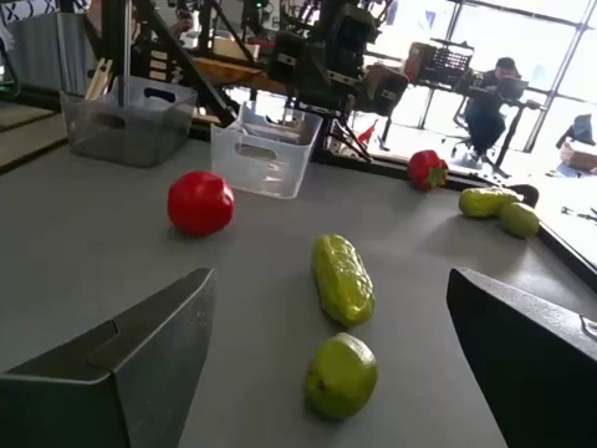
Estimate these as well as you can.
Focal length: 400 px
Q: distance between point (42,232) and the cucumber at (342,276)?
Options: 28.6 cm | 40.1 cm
28.6 cm
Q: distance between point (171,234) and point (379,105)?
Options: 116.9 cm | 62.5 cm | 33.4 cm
33.4 cm
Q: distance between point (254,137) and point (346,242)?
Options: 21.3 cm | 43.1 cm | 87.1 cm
21.3 cm
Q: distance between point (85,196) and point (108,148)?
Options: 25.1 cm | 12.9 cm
12.9 cm
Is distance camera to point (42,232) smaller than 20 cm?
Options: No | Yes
No
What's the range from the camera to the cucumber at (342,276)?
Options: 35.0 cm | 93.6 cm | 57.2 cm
35.0 cm
